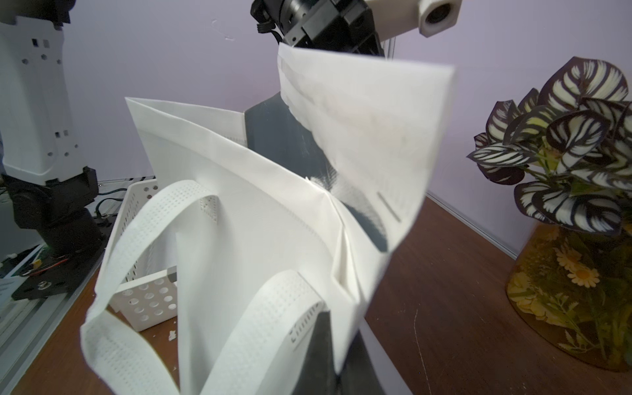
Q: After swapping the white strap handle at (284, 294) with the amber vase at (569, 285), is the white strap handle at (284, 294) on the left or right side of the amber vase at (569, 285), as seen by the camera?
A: right
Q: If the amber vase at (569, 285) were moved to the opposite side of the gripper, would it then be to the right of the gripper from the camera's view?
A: no
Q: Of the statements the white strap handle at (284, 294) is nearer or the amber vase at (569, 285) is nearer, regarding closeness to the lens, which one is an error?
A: the amber vase is nearer
